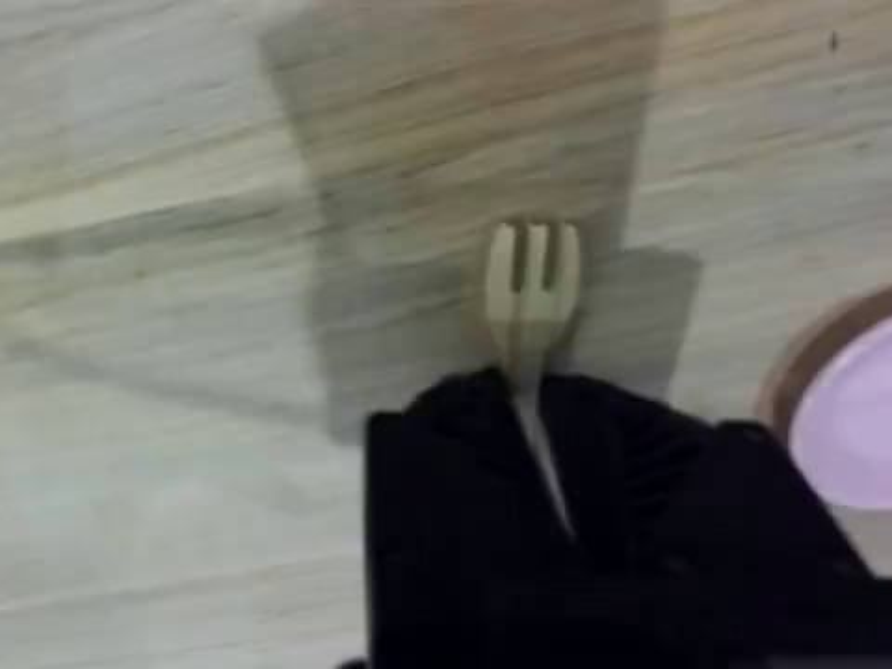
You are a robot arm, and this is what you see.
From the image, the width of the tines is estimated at one inch.
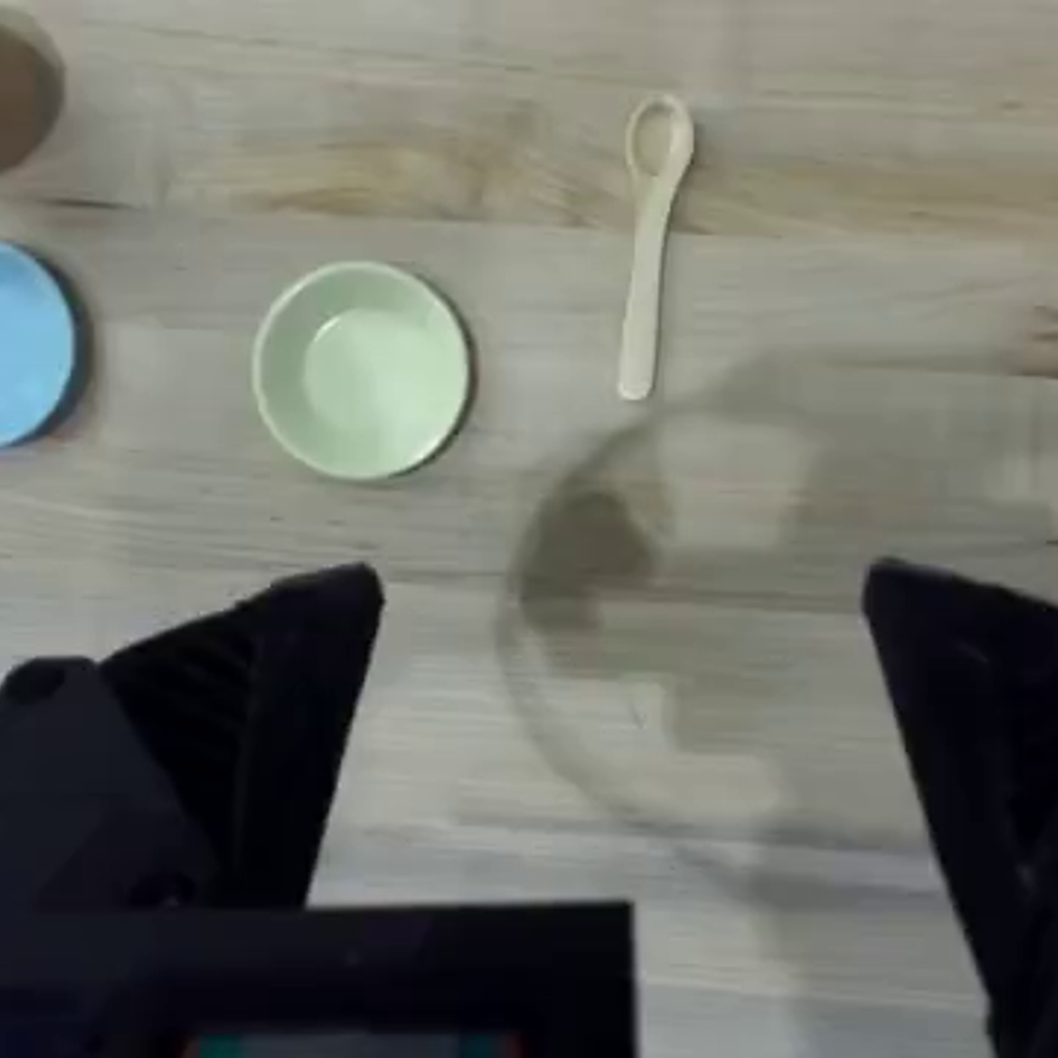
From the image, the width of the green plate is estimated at three inches.
